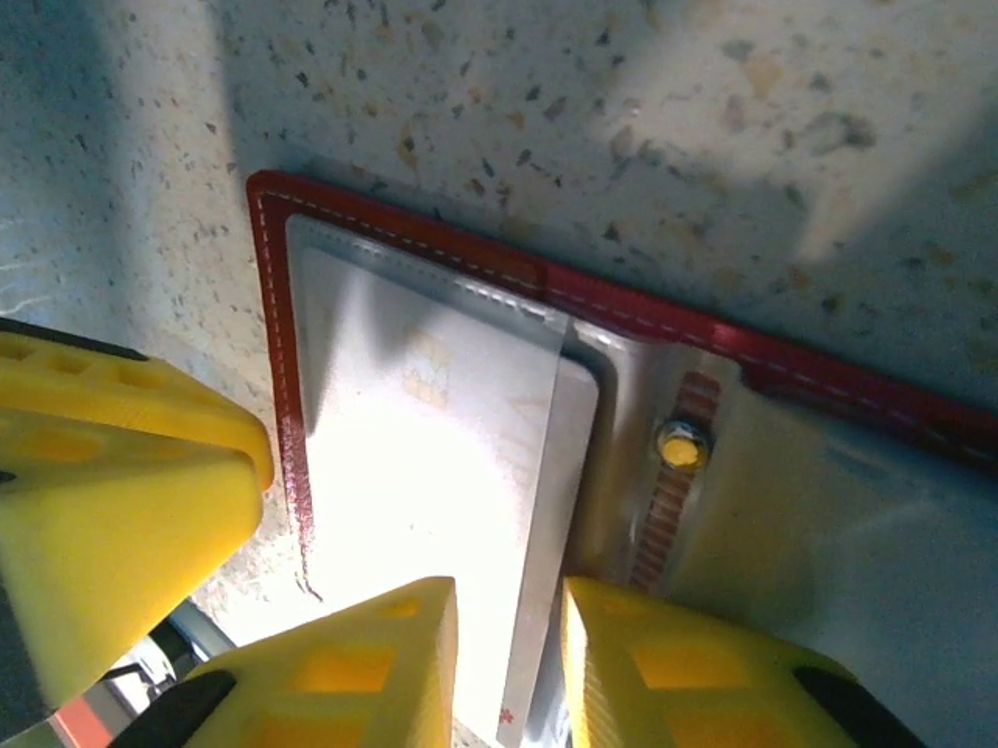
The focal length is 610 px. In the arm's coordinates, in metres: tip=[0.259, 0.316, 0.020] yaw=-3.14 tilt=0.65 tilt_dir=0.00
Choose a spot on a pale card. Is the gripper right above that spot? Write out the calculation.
Pale card: pixel (421, 452)
Spot straight below the gripper: (528, 588)
Error right in the image ≈ -0.021 m
Error up in the image ≈ 0.018 m
Image right, in the arm's axes = (cos(yaw), sin(yaw)) = (cos(-3.14), sin(-3.14)) = (-1.000, -0.002)
Image up, in the arm's axes = (-sin(yaw), cos(yaw)) = (0.002, -1.000)
Move = error right * image right + error up * image up = -0.021 * (-1.000, -0.002) + 0.018 * (0.002, -1.000) = (0.021, -0.018) m
Target = tip + move = (0.259, 0.316) + (0.021, -0.018) = (0.280, 0.298) m
Distance to move = sqrt(0.021^2 + (-0.018)^2) = 0.028 m
Lined up (within 0.02 m)? 0.028 >= 0.02, so no
